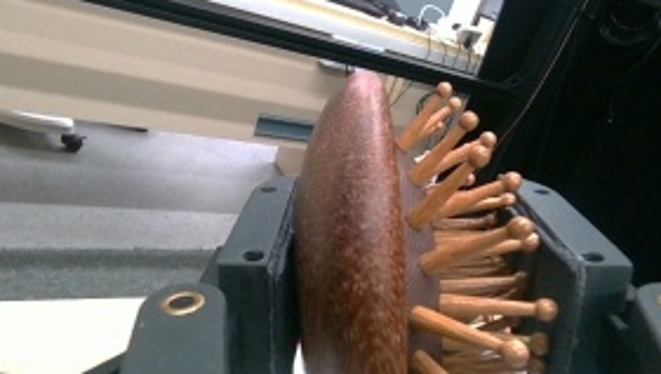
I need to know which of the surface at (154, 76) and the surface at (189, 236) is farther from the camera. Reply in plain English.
When the surface at (154, 76) and the surface at (189, 236) are compared by camera distance, the farther is the surface at (189, 236).
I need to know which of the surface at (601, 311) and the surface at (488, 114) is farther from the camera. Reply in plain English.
When the surface at (601, 311) and the surface at (488, 114) are compared by camera distance, the farther is the surface at (488, 114).
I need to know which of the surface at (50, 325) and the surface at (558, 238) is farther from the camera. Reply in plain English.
When the surface at (50, 325) and the surface at (558, 238) are compared by camera distance, the farther is the surface at (50, 325).
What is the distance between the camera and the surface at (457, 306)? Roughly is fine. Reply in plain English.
Measured from the camera, the surface at (457, 306) is 4 inches away.
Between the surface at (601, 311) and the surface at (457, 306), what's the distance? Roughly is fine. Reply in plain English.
The actual distance between the surface at (601, 311) and the surface at (457, 306) is close to 1 inch.
